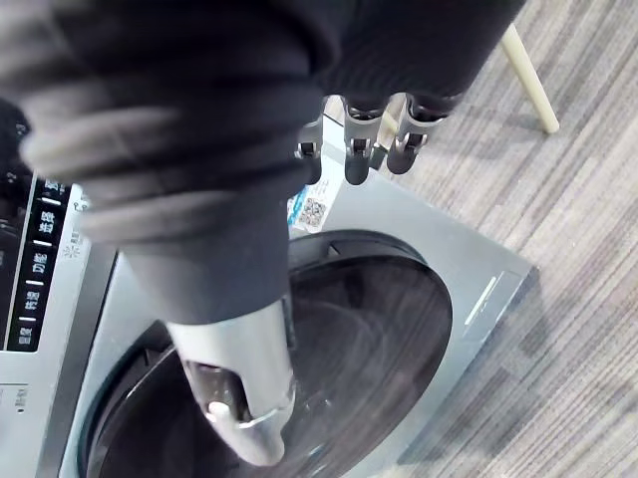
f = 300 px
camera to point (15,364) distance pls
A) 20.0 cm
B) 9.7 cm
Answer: A) 20.0 cm
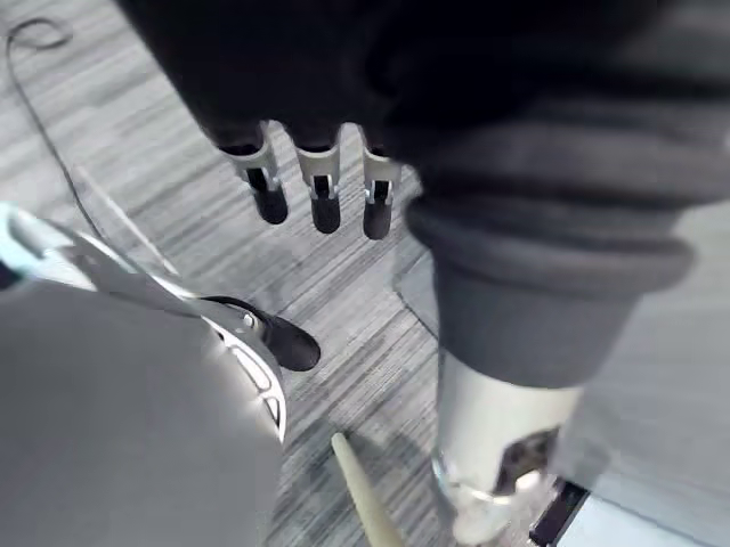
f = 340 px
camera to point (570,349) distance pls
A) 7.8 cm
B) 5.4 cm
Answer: A) 7.8 cm
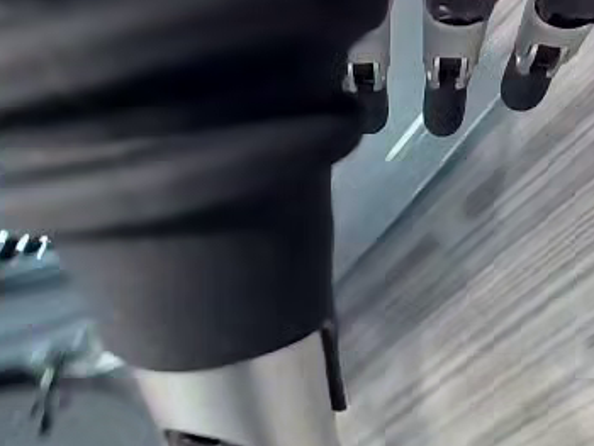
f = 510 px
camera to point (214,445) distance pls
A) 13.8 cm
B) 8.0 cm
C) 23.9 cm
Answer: B) 8.0 cm
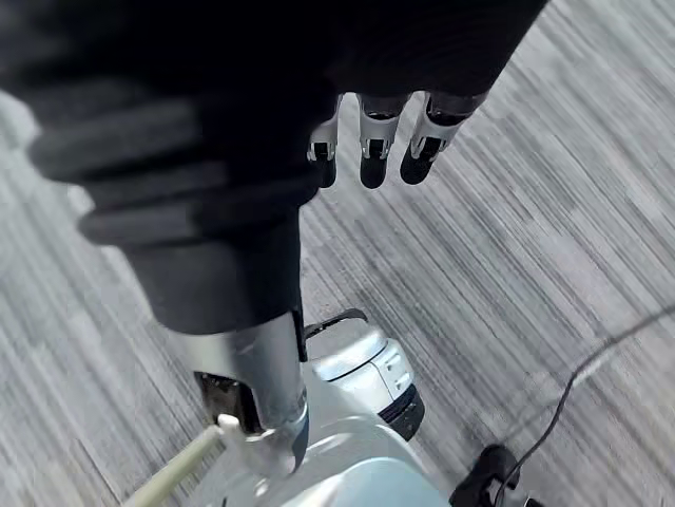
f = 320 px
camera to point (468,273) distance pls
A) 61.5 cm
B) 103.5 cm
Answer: A) 61.5 cm
